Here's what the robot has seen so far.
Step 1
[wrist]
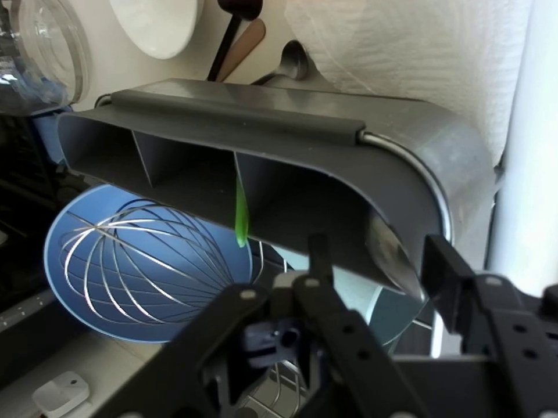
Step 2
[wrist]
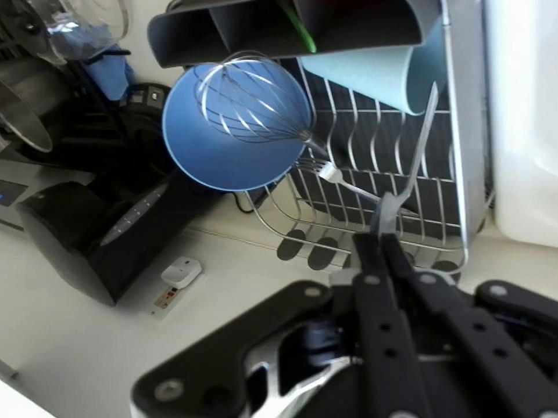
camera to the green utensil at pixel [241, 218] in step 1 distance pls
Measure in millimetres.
~224 mm.

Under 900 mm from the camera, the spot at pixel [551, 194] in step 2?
Yes.

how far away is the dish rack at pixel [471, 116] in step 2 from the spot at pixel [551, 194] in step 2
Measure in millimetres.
~184 mm.

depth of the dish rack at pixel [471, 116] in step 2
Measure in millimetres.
~383 mm.

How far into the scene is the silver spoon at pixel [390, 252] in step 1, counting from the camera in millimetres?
~184 mm.

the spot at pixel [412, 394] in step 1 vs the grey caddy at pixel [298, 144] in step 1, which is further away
The grey caddy at pixel [298, 144] in step 1.

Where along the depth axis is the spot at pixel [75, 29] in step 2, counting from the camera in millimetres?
~652 mm.

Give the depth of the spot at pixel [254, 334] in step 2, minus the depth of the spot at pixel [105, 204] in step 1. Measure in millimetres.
-243 mm.

